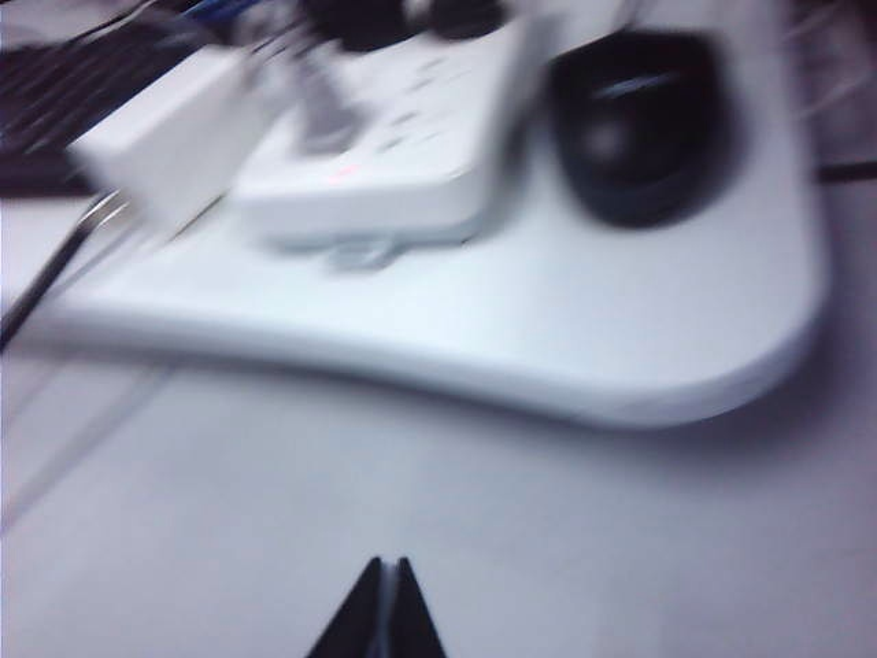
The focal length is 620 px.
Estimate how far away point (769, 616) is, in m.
0.171
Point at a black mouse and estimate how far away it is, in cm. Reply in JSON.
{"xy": [635, 96], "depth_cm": 19.4}
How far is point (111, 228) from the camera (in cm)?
27.6
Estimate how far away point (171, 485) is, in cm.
24.3
